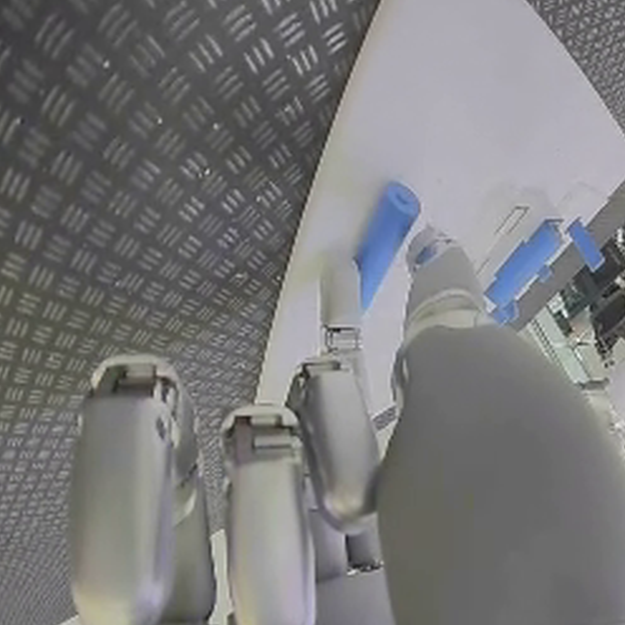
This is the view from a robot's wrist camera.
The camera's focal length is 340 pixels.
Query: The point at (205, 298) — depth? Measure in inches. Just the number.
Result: 4.7
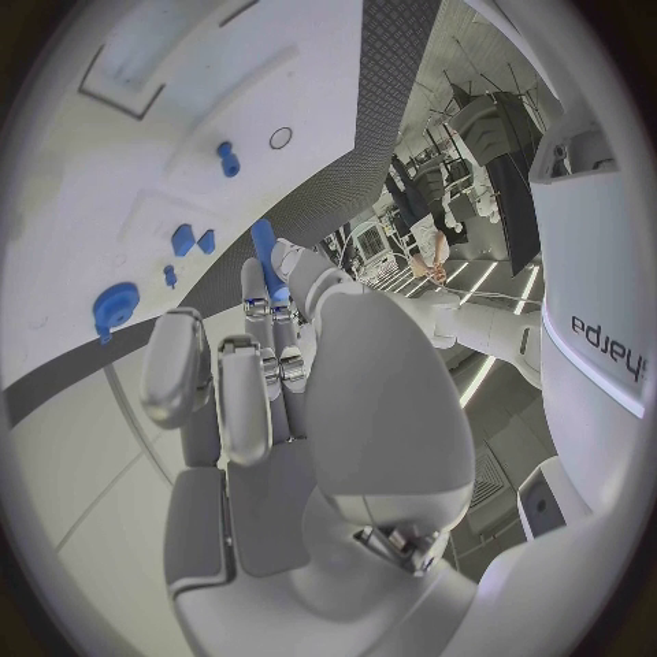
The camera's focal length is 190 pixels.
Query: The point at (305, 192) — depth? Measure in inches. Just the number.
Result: 10.1
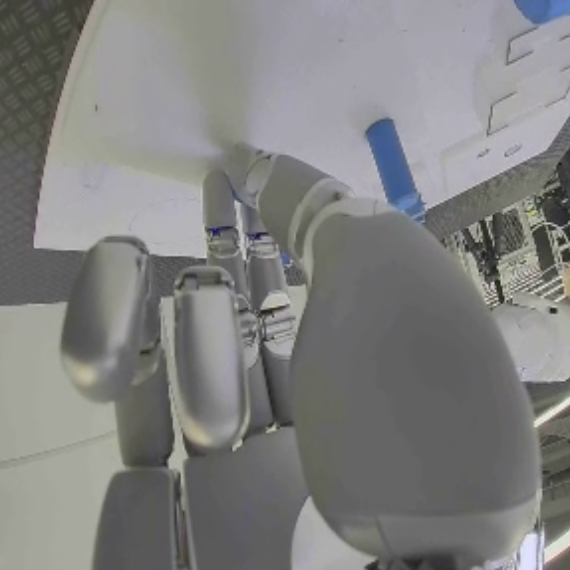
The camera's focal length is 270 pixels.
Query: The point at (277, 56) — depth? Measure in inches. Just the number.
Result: 3.5
